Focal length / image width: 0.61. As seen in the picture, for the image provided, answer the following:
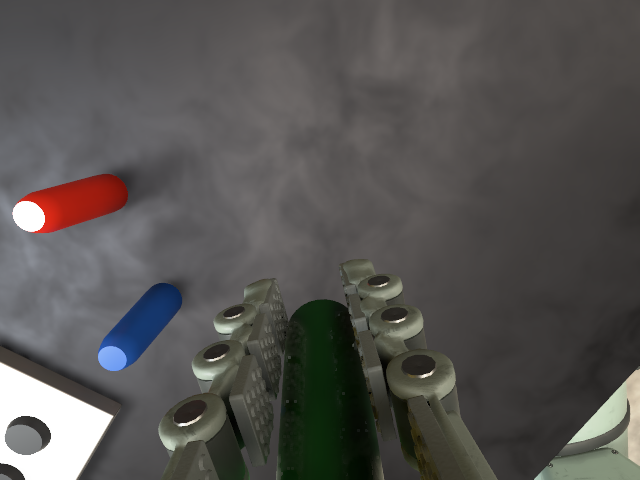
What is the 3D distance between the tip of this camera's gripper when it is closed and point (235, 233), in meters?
0.203

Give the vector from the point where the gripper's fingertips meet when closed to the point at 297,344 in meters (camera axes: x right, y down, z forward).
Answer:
(-0.006, 0.008, -0.007)

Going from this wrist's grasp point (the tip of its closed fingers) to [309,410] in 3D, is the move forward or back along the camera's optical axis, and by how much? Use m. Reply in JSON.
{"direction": "back", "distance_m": 0.042}

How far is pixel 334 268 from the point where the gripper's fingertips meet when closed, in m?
0.199

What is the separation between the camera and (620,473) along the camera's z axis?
0.561m

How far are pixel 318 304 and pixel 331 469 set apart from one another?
0.080 metres

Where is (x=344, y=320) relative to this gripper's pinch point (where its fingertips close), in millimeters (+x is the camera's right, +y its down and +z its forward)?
(12, 3, 7)

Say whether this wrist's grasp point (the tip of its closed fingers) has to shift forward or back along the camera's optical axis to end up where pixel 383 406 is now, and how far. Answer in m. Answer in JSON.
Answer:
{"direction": "back", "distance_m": 0.051}

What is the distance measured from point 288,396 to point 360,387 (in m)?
0.021

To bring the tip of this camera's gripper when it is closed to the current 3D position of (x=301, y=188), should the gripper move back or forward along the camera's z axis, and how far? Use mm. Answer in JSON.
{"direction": "forward", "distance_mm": 179}

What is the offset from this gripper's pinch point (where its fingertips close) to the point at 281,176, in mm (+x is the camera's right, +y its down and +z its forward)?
(-29, -80, 177)

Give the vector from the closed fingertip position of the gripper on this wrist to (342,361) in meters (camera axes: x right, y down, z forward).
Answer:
(0.009, 0.010, -0.021)

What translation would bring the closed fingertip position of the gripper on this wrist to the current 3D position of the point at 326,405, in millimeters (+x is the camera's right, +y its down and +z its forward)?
(4, 15, -42)

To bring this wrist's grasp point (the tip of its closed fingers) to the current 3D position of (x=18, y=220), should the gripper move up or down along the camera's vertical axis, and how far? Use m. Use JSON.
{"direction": "up", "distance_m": 0.040}

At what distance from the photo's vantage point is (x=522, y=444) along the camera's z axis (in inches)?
15.65

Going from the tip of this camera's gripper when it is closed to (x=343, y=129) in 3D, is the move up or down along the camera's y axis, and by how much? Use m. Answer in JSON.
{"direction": "up", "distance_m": 0.116}

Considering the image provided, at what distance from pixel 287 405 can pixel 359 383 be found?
22 mm

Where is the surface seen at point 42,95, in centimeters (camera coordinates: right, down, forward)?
(-21.1, -11.0, 30.4)

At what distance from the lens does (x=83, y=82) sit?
302 mm

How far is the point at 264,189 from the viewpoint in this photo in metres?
0.326
